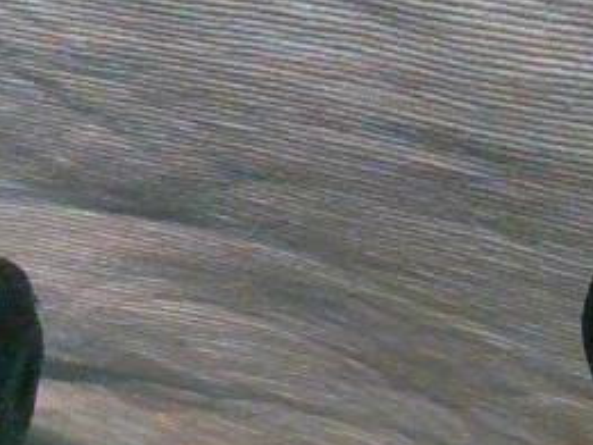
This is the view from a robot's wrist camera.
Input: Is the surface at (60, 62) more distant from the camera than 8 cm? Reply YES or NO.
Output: YES
